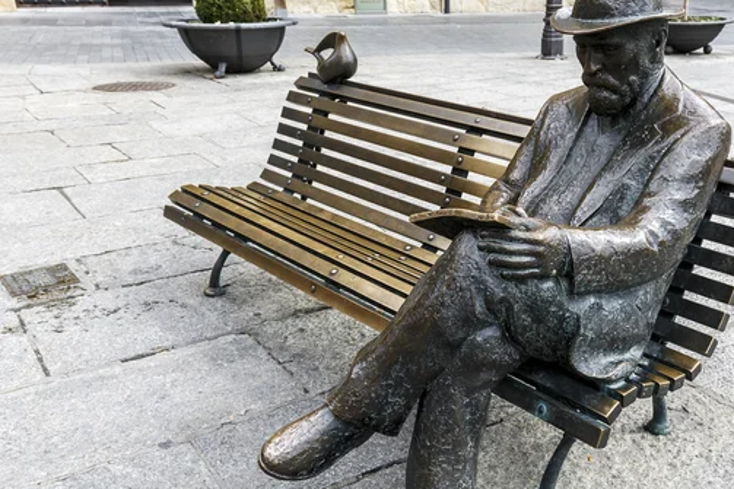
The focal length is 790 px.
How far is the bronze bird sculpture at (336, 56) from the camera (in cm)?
412.9
